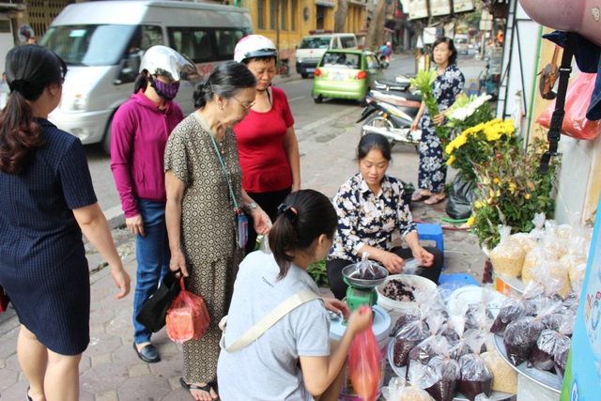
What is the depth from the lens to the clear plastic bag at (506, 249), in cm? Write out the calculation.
Edge pixels: (507, 225), (507, 276)
True span across the line of sight ≈ 28.6 cm
Span in the image = 276 - 225 = 51 px
Focal length ≈ 500 px
Depth = focal length * true span / span in the image = 500 * 28.6 / 51 = 280.4 cm
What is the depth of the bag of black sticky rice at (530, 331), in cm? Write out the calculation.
Edge pixels: (555, 301), (514, 364)
True span across the line of sight ≈ 33.5 cm
Span in the image = sqrt((555 - 514)^2 + (364 - 301)^2) = 75 px
Depth = focal length * true span / span in the image = 500 * 33.5 / 75 = 223.3 cm
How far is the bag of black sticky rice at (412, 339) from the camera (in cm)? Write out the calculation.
Edge pixels: (423, 320), (393, 362)
True span across the line of sight ≈ 26.3 cm
Span in the image = sqrt((423 - 393)^2 + (362 - 320)^2) = 52 px
Depth = focal length * true span / span in the image = 500 * 26.3 / 52 = 252.9 cm
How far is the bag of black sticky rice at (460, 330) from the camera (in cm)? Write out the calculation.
Edge pixels: (452, 314), (459, 358)
True span across the line of sight ≈ 21.3 cm
Span in the image = sqrt((459 - 452)^2 + (358 - 314)^2) = 45 px
Depth = focal length * true span / span in the image = 500 * 21.3 / 45 = 236.7 cm
